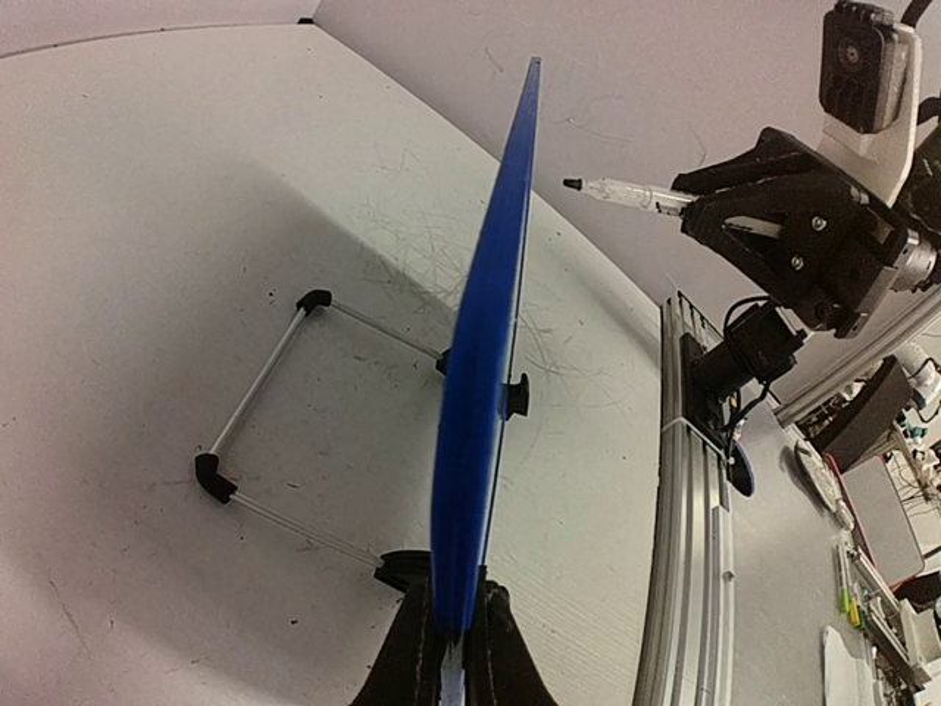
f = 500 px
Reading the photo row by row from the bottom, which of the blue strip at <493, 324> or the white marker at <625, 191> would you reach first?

The blue strip

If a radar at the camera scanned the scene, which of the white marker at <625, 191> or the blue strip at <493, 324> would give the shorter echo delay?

The blue strip

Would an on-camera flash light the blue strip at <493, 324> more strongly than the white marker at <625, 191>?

Yes

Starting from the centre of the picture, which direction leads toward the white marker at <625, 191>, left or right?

Right

